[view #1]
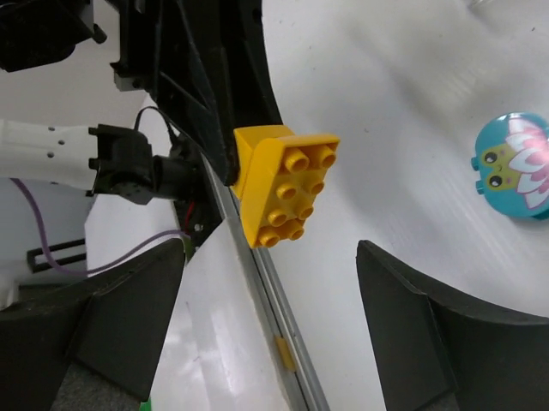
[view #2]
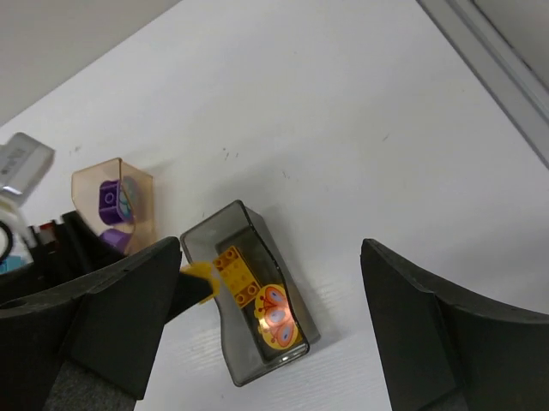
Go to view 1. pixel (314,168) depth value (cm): 15
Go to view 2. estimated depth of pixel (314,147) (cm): 40
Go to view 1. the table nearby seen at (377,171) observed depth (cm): 29
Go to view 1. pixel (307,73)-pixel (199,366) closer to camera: pixel (307,73)
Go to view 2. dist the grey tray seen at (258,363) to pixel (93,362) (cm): 25
